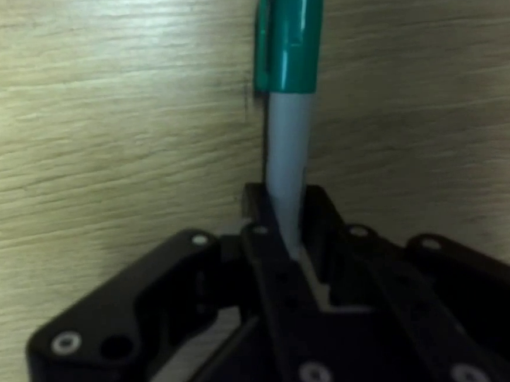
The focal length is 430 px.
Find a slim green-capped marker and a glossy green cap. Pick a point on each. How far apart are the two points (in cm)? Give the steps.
Slim green-capped marker: pixel (290, 115), depth ≈ 15.1 cm
Glossy green cap: pixel (294, 33), depth ≈ 14.4 cm
Offset across the image ≈ 2.7 cm
Depth offset = 15.1 − 14.4 = 0.7 cm
Total distance = √(offset across the image² + depth offset²) = √(2.7² + 0.7²) = 2.8 cm
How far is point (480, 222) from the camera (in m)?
0.201
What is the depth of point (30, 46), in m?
0.169
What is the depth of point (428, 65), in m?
0.182
